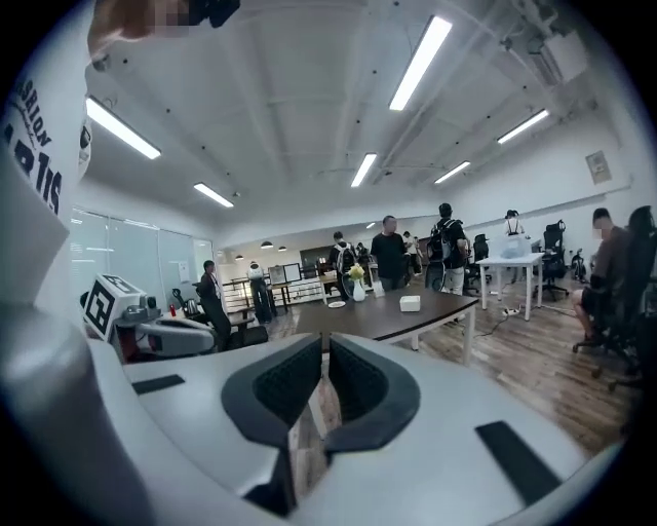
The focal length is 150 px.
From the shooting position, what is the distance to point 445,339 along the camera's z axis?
150.8cm

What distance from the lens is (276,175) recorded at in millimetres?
3771

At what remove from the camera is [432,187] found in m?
4.789

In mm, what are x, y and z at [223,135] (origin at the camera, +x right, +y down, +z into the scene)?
(-1891, -2275, 2076)

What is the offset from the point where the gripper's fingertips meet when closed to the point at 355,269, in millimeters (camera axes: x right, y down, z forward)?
(277, 44, 1308)

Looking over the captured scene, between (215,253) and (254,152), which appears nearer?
(254,152)

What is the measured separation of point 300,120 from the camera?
2262mm

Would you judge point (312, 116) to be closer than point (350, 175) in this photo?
Yes

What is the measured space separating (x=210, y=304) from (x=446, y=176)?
18.127 feet

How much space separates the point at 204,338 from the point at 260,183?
474.6cm

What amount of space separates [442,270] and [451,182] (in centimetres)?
451.0

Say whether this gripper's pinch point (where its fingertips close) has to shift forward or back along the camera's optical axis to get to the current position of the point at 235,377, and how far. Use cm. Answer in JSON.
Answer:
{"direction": "back", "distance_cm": 5.5}

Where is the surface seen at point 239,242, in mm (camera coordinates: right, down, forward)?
(-2563, -478, 4235)

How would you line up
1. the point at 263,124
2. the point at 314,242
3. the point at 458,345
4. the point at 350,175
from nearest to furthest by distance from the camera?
the point at 458,345
the point at 263,124
the point at 350,175
the point at 314,242

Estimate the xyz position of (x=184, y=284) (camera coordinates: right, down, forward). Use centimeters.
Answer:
(-313.1, 55.0, 269.5)

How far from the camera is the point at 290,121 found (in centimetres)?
224.8

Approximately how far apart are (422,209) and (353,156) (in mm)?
3102

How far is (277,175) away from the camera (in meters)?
3.782

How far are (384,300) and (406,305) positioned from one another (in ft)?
1.111

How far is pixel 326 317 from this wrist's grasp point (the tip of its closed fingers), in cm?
107.5

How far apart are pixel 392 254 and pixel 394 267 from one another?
188mm

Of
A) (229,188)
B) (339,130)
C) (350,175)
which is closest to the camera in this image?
(339,130)

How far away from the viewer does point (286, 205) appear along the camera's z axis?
435.3 centimetres

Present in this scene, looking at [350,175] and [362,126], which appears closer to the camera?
[362,126]

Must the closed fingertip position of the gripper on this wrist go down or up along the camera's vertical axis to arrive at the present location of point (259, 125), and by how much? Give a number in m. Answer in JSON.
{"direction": "up", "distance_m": 2.405}

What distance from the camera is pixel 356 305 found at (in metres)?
1.290

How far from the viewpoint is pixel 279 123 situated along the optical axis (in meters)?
2.238
